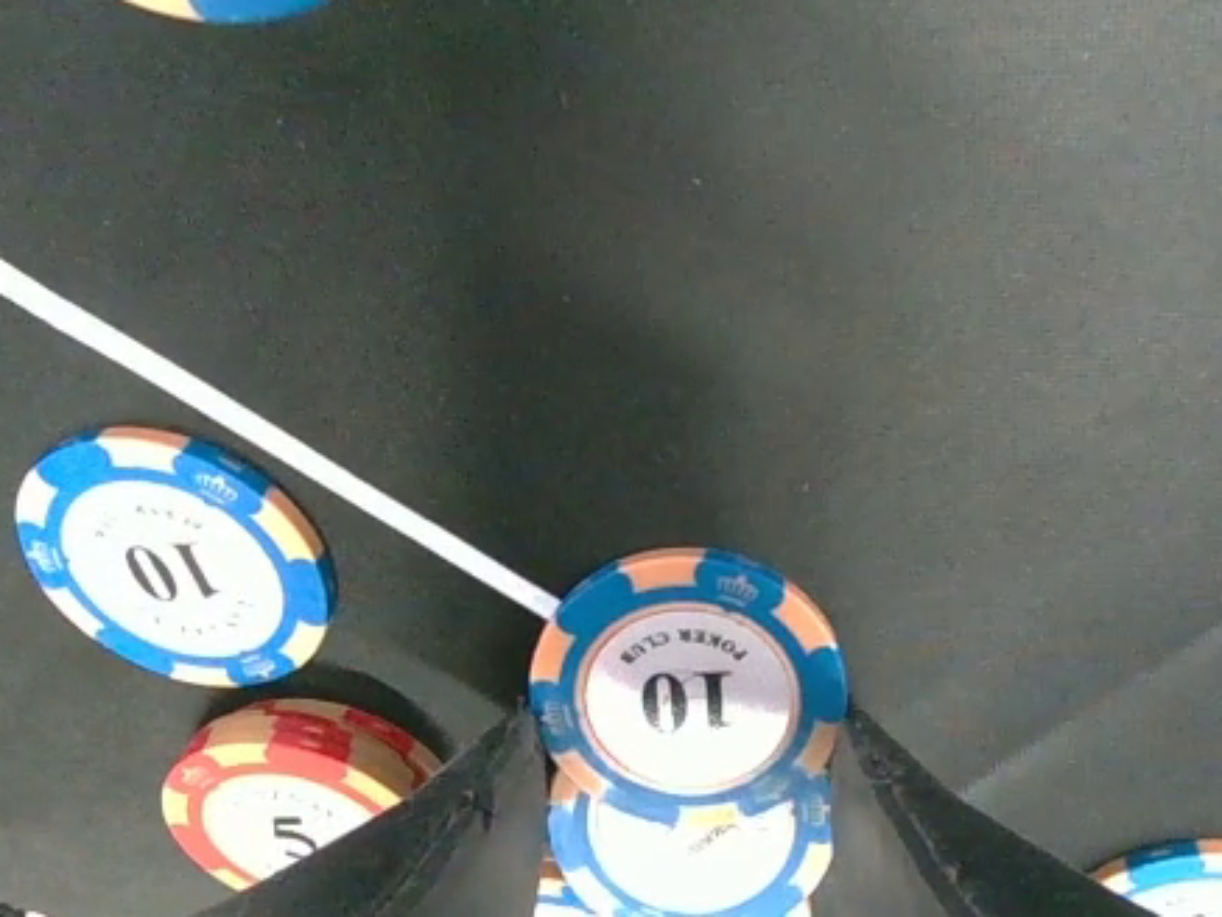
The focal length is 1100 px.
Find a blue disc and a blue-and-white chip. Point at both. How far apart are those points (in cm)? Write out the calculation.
Blue disc: at (711, 876), depth ≈ 14.8 cm
Blue-and-white chip: at (166, 546), depth ≈ 13.6 cm
Offset in the image plane ≈ 8.1 cm
Depth offset = 14.8 - 13.6 = 1.2 cm
Total distance = √(offset in the image plane² + depth offset²) = √(8.1² + 1.2²) = 8.2 cm
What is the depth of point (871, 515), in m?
0.126
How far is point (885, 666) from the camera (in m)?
0.141
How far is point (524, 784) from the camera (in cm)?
12.6
